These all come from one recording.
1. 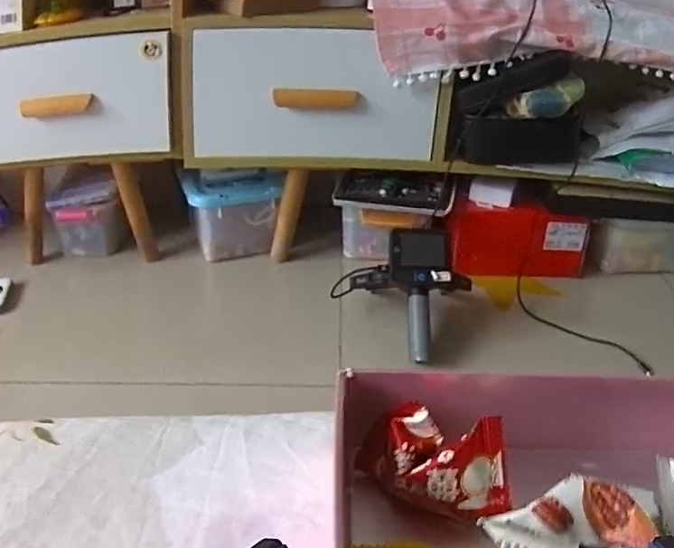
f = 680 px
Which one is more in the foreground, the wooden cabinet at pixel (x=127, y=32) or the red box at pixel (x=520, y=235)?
the wooden cabinet
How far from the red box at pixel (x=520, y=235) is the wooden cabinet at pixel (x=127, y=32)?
67.7 centimeters
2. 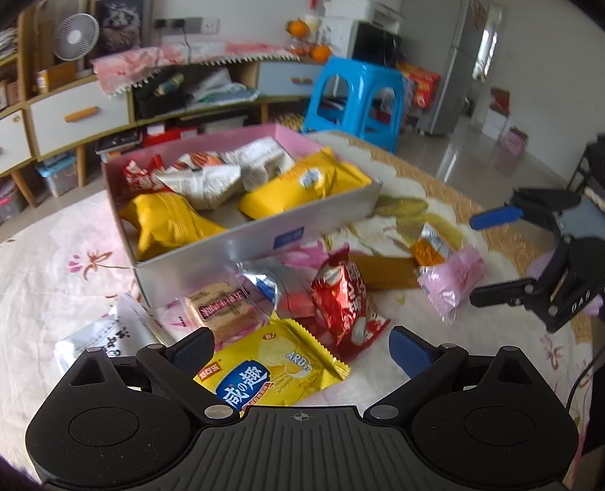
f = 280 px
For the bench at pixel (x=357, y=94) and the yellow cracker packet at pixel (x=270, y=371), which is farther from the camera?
the bench
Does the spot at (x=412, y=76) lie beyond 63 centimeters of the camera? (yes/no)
yes
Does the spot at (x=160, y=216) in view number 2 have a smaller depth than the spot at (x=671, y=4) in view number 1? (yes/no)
yes
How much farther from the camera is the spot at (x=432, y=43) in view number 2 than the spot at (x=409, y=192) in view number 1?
30.3 centimeters
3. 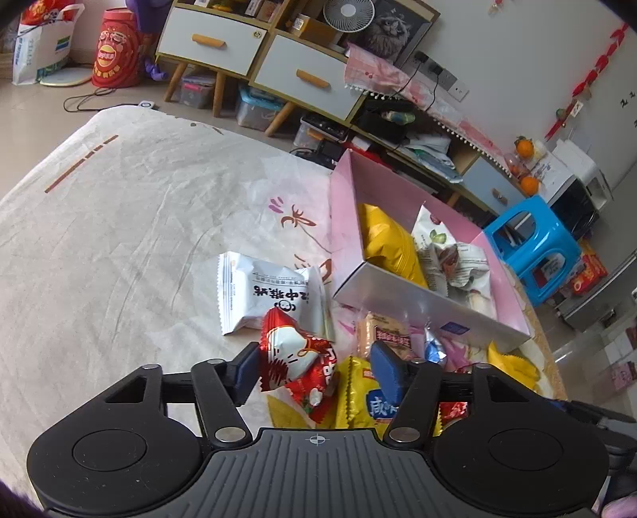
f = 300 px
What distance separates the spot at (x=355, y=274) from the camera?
20.5 centimeters
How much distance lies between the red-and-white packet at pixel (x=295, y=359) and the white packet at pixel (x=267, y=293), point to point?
6.6 centimeters
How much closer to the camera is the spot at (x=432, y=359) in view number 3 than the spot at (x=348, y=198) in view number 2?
3.9 centimeters
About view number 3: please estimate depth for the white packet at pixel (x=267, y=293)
19.0 centimeters
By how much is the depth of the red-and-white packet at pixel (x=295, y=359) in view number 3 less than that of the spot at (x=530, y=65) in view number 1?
77.7 centimeters
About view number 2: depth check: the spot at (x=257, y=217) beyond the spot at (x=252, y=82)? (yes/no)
no
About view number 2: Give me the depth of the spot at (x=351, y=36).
105.8 centimeters
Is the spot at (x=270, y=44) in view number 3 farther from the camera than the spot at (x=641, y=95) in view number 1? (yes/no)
no
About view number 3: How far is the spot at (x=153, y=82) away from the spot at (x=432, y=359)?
135.9 centimeters
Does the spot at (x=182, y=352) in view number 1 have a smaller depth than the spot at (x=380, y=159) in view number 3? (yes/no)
yes
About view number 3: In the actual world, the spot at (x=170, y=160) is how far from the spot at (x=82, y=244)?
12.7 centimeters
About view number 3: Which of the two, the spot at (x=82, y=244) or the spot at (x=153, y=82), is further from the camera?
the spot at (x=153, y=82)
